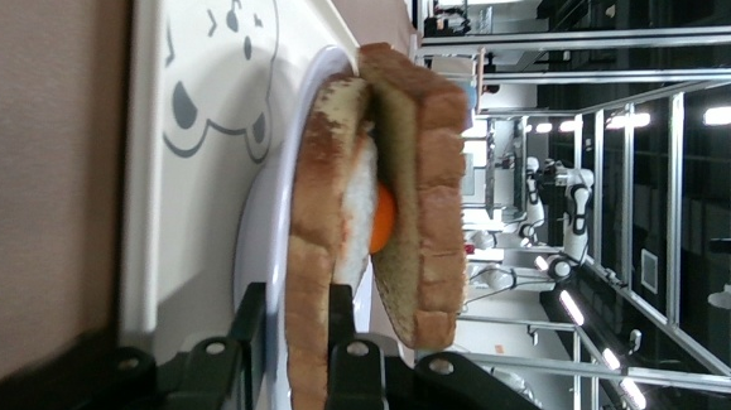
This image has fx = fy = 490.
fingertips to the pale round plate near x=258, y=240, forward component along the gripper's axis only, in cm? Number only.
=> 4
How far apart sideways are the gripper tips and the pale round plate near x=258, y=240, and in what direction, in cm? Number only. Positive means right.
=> -2
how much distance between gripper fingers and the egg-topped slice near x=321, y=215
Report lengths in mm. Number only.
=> 40
